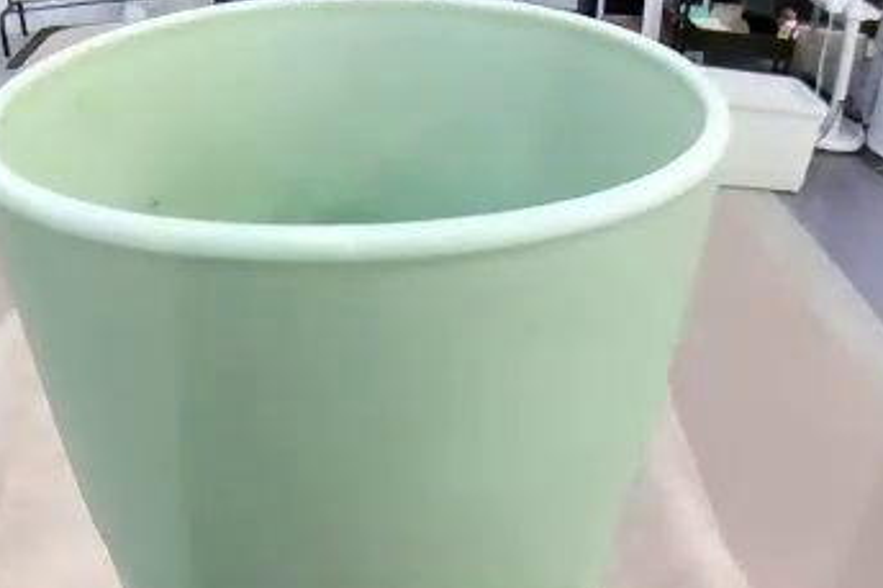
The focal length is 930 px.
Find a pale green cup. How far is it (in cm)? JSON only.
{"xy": [352, 255], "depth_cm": 6.1}
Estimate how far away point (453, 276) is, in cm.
6.2
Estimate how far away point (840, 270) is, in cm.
220.8
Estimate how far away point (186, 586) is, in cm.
9.0
